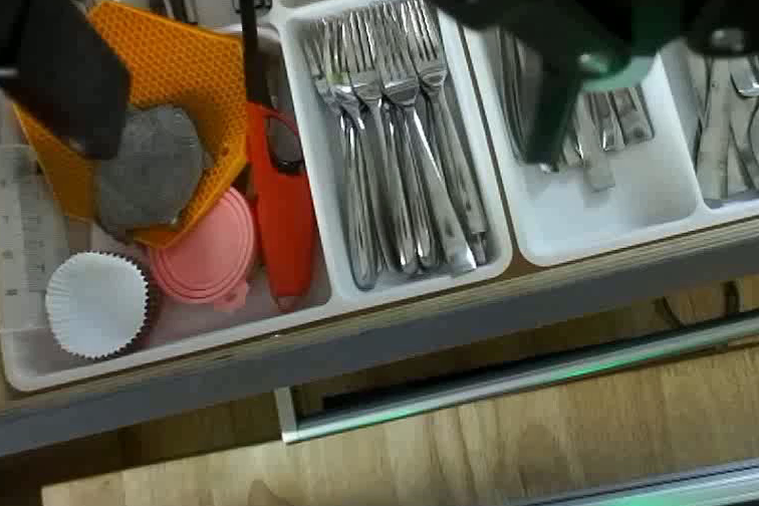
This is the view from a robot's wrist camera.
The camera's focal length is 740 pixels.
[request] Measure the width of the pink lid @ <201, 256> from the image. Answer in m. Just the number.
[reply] 0.082
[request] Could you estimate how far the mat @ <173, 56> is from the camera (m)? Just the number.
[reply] 0.541
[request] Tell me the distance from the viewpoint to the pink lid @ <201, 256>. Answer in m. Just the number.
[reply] 0.540
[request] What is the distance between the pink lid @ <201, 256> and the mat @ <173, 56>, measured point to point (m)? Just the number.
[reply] 0.148
